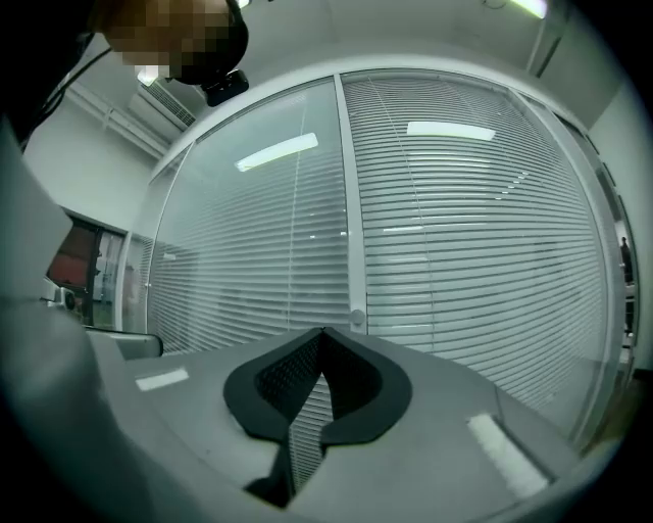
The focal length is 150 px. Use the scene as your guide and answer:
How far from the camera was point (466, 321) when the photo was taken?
0.254 m

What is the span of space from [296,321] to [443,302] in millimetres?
343

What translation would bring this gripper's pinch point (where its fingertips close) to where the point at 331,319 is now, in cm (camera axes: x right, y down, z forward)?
(1.5, 8.7, 23.9)

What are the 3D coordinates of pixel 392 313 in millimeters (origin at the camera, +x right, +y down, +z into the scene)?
(139, 117, 309)

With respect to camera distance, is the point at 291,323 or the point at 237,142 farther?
the point at 237,142

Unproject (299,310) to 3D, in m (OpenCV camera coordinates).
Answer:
(-0.070, 0.127, 0.369)

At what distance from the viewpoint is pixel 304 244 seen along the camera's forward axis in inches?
15.59

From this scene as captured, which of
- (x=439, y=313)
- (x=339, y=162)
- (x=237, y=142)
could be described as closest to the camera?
(x=439, y=313)

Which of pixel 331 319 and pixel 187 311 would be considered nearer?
pixel 331 319

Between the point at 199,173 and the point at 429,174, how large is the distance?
103.4 cm

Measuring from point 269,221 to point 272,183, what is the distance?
0.139m

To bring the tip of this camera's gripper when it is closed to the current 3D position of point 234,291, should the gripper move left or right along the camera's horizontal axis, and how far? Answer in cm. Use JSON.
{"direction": "left", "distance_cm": 28.4}

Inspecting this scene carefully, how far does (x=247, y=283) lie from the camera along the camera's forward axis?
0.423m

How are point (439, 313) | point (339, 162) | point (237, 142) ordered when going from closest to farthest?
point (439, 313) < point (339, 162) < point (237, 142)

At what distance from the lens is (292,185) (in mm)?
440

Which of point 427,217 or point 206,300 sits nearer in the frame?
point 427,217

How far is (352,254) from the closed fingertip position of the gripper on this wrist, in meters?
0.245

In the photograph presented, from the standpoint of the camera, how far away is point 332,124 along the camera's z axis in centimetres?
44.9

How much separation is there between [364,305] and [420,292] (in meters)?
0.126

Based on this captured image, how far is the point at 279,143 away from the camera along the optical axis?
0.498 metres

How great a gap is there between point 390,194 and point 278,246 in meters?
0.327

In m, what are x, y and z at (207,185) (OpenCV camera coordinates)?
(-0.561, -0.344, 0.573)

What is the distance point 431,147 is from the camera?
33.9 cm

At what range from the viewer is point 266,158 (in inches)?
19.58

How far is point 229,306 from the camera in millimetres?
427

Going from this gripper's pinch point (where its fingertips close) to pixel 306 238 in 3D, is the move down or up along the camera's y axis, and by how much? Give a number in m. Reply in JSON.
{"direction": "up", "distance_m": 0.107}

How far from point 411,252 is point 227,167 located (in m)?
0.790
